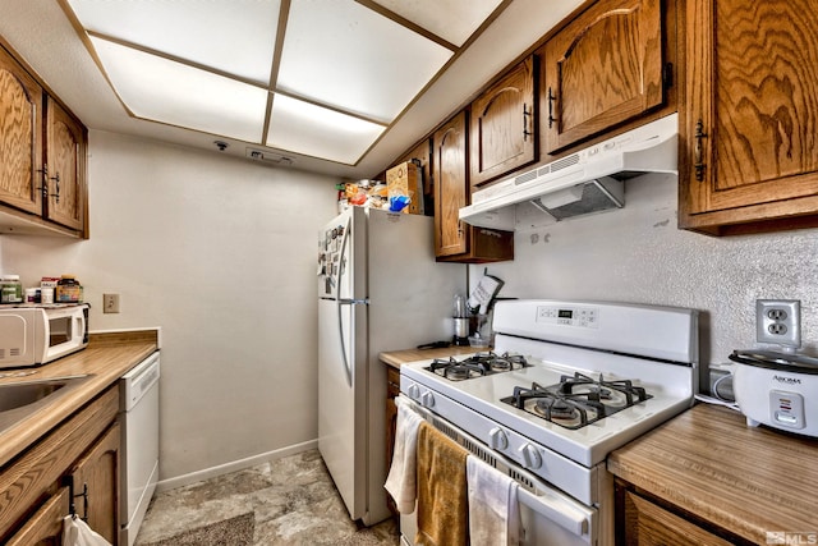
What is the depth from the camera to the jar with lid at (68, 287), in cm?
178.3
